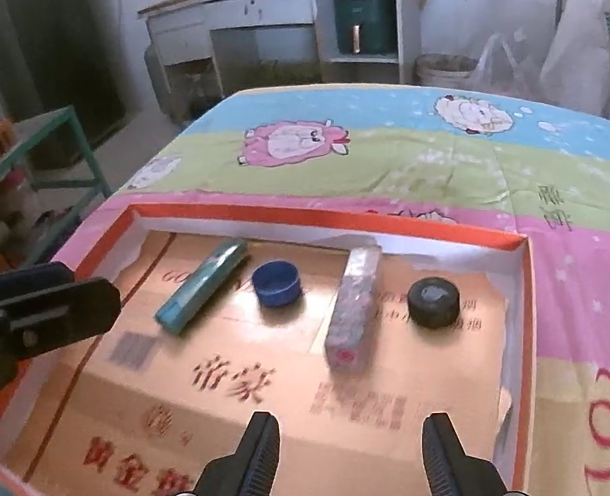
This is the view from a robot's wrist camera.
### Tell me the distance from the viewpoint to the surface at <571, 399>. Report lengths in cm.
Its depth is about 17.1 centimeters.

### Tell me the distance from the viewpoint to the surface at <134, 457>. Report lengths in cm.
Its depth is about 19.1 centimeters.

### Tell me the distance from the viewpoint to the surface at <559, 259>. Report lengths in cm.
Its depth is about 24.5 centimeters.

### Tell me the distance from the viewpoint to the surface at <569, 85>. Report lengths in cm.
Its depth is about 103.9 centimeters.

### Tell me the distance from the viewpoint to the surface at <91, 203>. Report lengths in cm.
Its depth is about 172.3 centimeters.

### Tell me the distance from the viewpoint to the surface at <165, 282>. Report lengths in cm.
Its depth is about 29.0 centimeters.

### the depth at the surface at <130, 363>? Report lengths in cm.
The surface at <130, 363> sits about 23.7 centimeters away.

